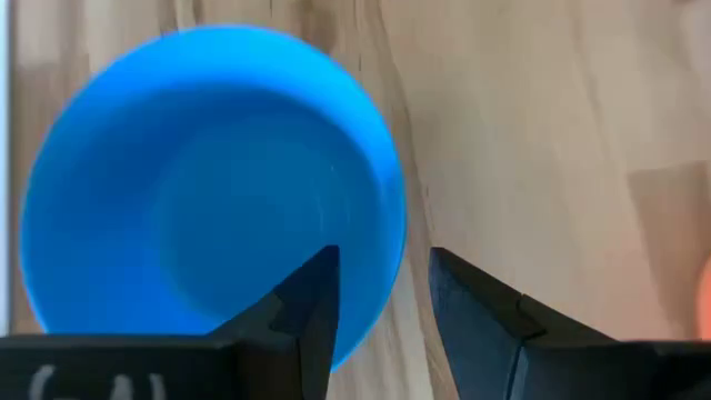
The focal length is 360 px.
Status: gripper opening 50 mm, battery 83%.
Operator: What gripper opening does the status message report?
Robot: The status message reports a gripper opening of 50 mm.
Operator: If the hand keeps moving straight where it points, how far until the fingertips are level with the blue mini bowl at <211, 177>? Round it. Spell it out.
Robot: Four centimetres
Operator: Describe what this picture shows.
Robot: A round blue bowl sits on a wooden surface, with the black jaws of a gripper in front of it and part of an orange object at the right edge.
Operator: Operator question: is the blue mini bowl at <211, 177> on the right of the gripper?
Robot: No
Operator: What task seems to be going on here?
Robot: The gripper may be about to grasp the rim of the bowl.
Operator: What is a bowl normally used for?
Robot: It is normally used for holding food or other small items.
